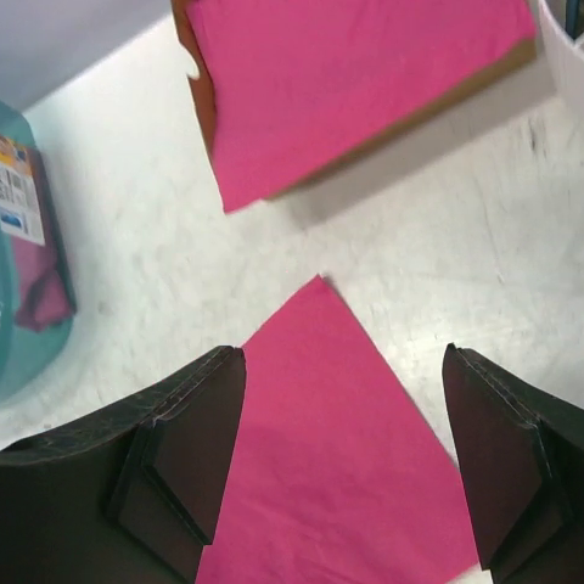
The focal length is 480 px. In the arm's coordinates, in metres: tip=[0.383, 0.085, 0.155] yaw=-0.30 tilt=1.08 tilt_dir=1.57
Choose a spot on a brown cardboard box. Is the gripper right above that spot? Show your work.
Brown cardboard box: at (205, 106)
Spot straight below the gripper: (462, 353)
Gap right in the image ≈ -0.162 m
Gap up in the image ≈ 0.171 m
Image right, in the arm's axes = (cos(yaw), sin(yaw)) = (cos(-0.30), sin(-0.30)) = (0.955, -0.296)
Image up, in the arm's axes = (-sin(yaw), cos(yaw)) = (0.296, 0.955)
Move = gap right × image right + gap up × image up = -0.162 × (0.955, -0.296) + 0.171 × (0.296, 0.955) = (-0.104, 0.211) m
Target = tip + move = (0.383, 0.085) + (-0.104, 0.211) = (0.279, 0.296) m
Distance to move = √((-0.104)² + 0.211²) = 0.235 m
Lined up (within 0.02 m)? 0.235 ≥ 0.02, so no
